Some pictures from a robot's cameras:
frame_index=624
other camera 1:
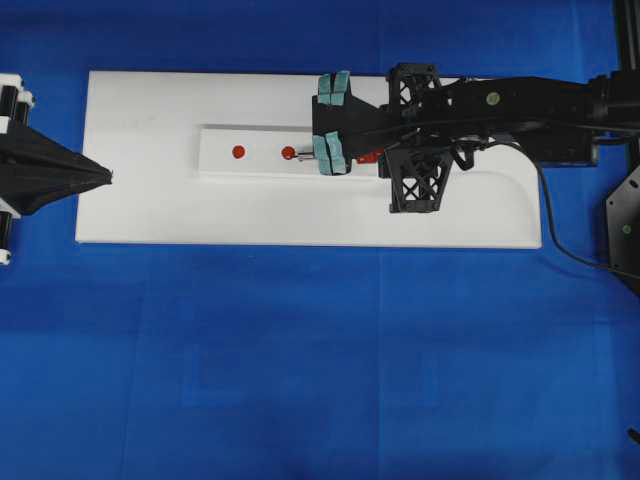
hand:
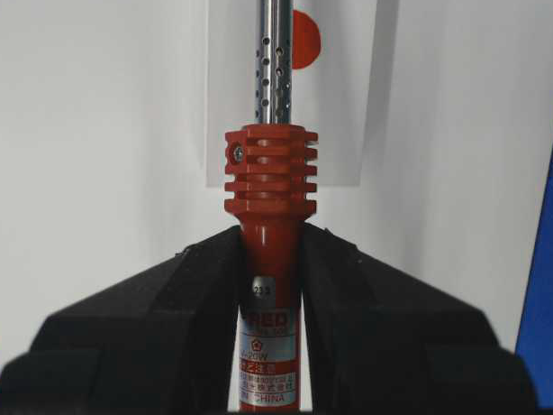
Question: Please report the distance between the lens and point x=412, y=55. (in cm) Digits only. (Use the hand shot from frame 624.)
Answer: 21.8

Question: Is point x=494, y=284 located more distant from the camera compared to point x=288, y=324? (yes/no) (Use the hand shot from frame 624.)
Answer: Yes.

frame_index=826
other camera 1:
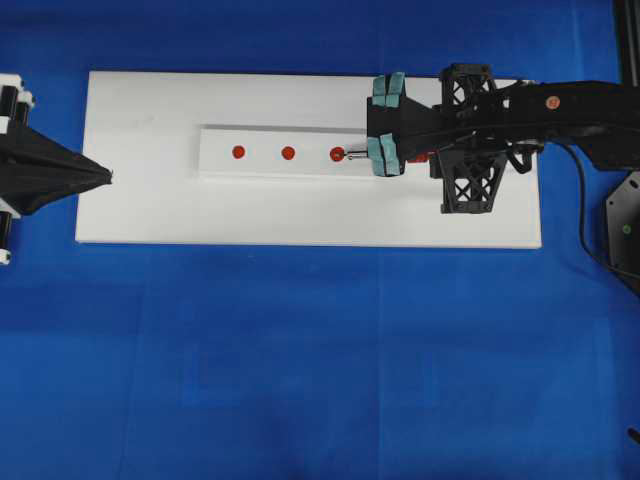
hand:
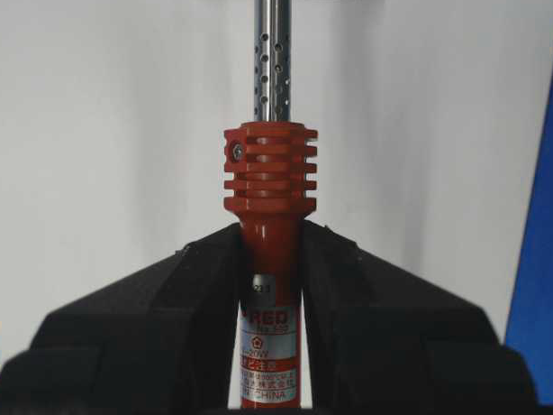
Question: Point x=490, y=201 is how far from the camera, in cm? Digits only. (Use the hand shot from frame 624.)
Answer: 24.2

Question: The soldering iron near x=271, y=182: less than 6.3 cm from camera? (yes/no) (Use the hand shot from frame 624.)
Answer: No.

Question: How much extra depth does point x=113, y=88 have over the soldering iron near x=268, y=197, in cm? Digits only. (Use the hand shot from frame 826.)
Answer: 6.0

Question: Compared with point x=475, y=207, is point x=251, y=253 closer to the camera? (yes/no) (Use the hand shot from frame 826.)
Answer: Yes.

